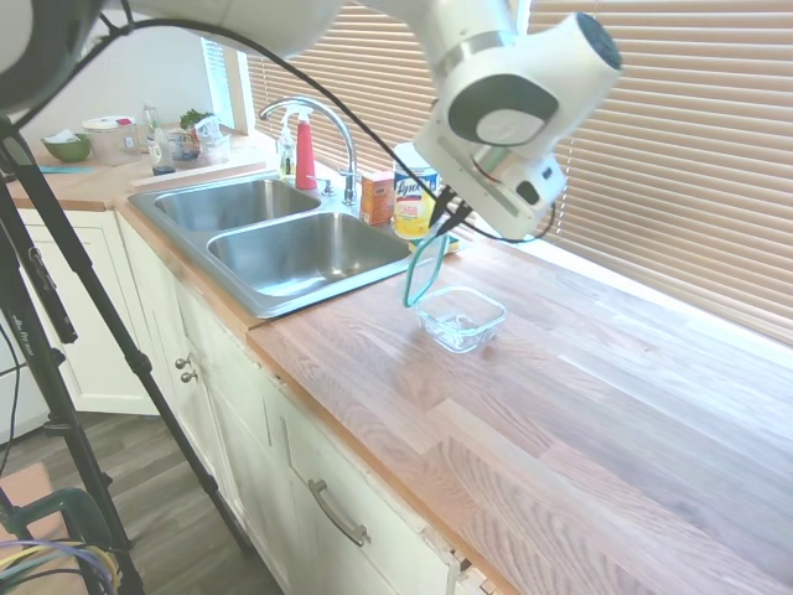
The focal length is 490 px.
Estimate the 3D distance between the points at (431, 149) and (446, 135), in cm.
3.1
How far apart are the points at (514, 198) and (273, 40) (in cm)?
35.1
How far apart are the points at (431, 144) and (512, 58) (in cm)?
21.1
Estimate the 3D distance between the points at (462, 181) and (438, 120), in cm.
8.2
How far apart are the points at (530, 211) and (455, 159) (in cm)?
11.9
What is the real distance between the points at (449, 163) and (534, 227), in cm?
13.8
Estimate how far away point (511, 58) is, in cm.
43.2
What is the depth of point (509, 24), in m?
0.46
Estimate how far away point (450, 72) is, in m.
0.45
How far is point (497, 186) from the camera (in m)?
0.61
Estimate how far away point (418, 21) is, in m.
0.49
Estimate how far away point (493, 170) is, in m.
0.57
